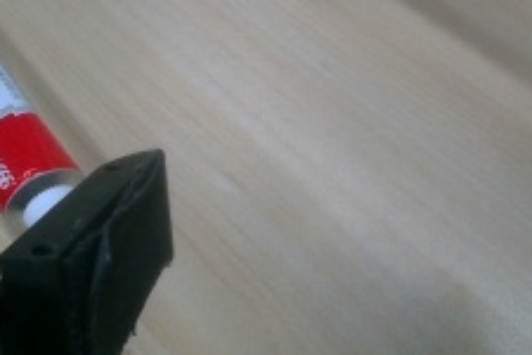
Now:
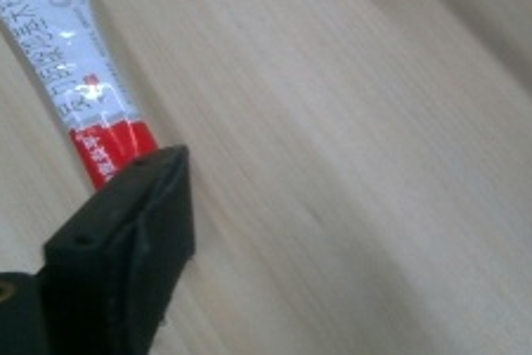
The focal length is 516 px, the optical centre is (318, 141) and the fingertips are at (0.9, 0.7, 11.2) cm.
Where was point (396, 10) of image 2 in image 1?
out of view
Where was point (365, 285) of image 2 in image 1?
[299, 242]
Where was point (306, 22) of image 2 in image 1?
[203, 2]
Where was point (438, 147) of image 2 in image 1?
[355, 92]
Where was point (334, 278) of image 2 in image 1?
[264, 240]
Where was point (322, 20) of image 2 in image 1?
out of view
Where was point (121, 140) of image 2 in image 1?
[10, 134]
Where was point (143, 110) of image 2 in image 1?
[36, 104]
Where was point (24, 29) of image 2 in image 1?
out of view
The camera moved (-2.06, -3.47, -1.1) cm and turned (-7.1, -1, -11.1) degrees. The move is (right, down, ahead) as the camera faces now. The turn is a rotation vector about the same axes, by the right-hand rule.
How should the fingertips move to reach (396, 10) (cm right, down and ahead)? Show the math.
In image 1: out of view, so can't triangulate
Depth ≈ 18.6 cm
Right of the camera = (x - centre x) · depth / focal length = (396 - 318) · 18.6 / 516 = 2.8 cm
Down from the camera = (y - centre y) · depth / focal length = (10 - 141) · 18.6 / 516 = -4.7 cm
From the fingertips = (right, down, depth) - fingertips = (2.8, -4.7, 18.6) - (0.9, 0.7, 11.2) = (1.9, -5.4, 7.4) cm
Would the fingertips close on that exact spot? no
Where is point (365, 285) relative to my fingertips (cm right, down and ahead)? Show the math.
In image 1: (299, 242)
Lens distortion: small
Without the rotation = (299, 242) rotated by (7.1, 1, 11.1) degrees = (296, 173)
Shift in y = 173 - 285 = -112 px
Pixels from centre = 173 - 141 = 32 px
Depth = (focal length · move down - pixels from centre · move ahead) / shift = (516 · (-3.47) - 32 · (-1.1)) / (-112) = (-1790.52 - (-35.2)) / (-112) = -1755.32 / (-112) = 15.7 cm
Right of the camera = (x - centre x) · depth / focal length = (365 - 318) · 15.7 / 516 = 1.4 cm
Down from the camera = (y - centre y) · depth / focal length = (285 - 141) · 15.7 / 516 = 4.4 cm
From the fingertips = (right, down, depth) - fingertips = (1.4, 4.4, 15.7) - (0.9, 0.7, 11.2) = (0.5, 3.7, 4.5) cm
Would the fingertips close on that exact spot? no
